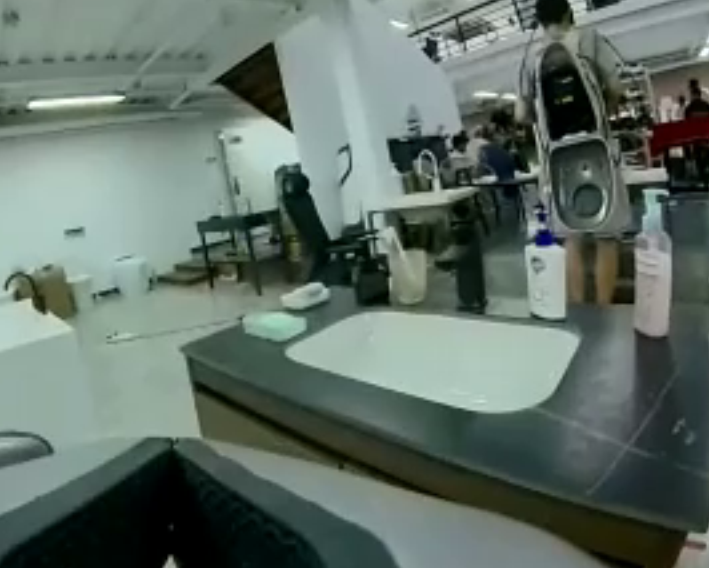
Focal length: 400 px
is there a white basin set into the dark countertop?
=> yes, there is
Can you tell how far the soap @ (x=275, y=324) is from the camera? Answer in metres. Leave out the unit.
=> 0.78
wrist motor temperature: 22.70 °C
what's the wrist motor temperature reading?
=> 22.70 °C
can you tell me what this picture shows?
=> a dark counter with a white sink and some bottles around it in a big white-walled indoor space, with a person standing behind it wearing a metal-framed pack on their back and more people further back.
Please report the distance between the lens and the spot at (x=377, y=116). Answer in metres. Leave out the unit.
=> 3.43
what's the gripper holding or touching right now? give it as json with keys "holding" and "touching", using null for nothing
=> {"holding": null, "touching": null}
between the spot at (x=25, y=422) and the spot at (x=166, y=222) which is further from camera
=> spot at (x=166, y=222)
